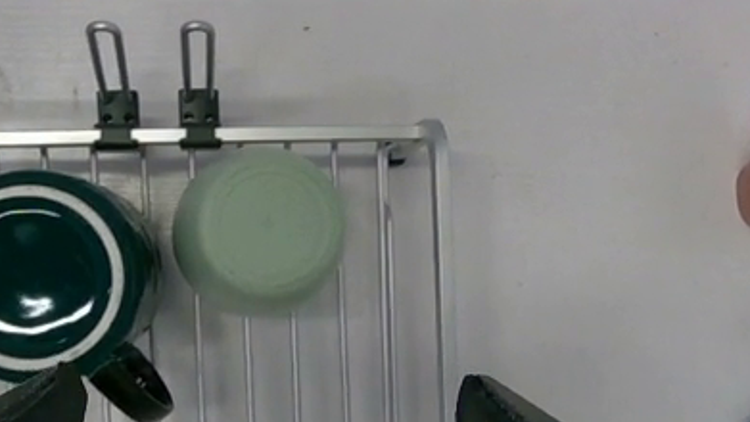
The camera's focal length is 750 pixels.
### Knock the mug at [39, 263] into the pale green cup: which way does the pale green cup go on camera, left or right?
right

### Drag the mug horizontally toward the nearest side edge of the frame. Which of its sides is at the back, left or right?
right

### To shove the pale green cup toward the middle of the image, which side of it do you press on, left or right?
left

